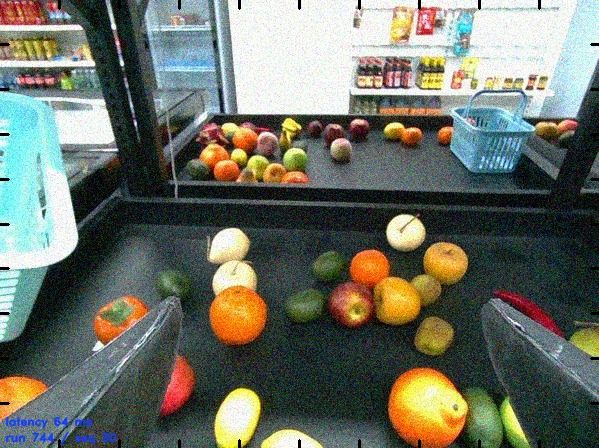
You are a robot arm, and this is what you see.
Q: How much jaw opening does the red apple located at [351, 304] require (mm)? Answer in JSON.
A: {"value_mm": 83}
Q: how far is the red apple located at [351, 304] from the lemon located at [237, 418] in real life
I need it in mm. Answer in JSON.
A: {"value_mm": 273}
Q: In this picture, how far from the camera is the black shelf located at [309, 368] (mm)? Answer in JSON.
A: {"value_mm": 610}
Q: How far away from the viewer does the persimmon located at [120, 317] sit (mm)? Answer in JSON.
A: {"value_mm": 610}
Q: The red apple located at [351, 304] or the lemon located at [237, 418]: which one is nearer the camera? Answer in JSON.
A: {"value": "lemon"}
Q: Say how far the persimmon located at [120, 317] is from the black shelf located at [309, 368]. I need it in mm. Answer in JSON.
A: {"value_mm": 322}
